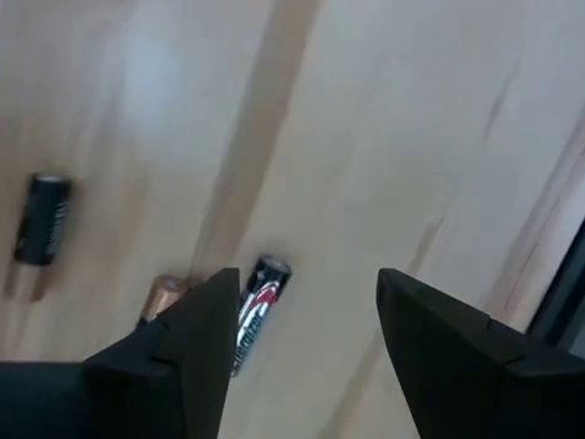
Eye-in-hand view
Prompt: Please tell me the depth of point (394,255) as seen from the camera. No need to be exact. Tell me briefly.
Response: Roughly 6 inches from the viewpoint.

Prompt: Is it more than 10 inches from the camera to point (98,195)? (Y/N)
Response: N

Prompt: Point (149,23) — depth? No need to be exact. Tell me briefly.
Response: The camera is 5 inches from point (149,23).

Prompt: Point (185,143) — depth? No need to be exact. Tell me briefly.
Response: It's 6 inches away.

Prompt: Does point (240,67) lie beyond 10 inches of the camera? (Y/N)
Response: N

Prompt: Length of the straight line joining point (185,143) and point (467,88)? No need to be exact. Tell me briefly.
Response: ~4 inches

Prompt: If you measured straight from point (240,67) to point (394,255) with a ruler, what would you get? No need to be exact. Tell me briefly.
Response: approx 4 inches

